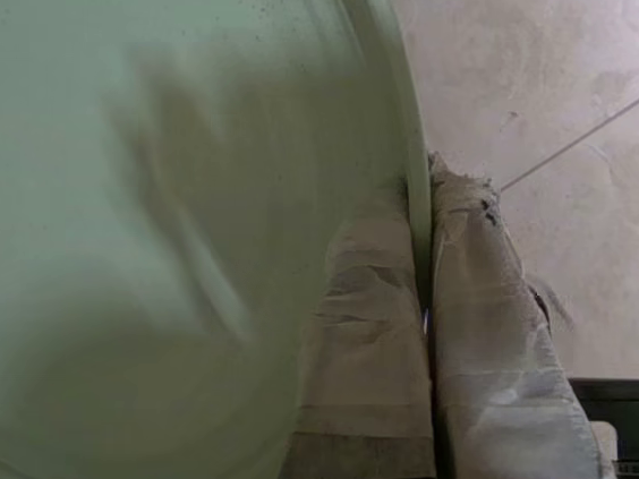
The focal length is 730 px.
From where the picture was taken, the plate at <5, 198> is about 18 cm away.
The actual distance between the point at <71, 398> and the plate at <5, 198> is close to 5 cm.
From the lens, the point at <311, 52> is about 14 cm away.
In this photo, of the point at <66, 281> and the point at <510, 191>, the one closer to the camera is the point at <66, 281>.
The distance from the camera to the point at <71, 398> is 19 cm.
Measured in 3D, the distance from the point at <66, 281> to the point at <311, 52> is 8 cm.
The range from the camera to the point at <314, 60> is 14 cm.
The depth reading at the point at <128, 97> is 16 cm.
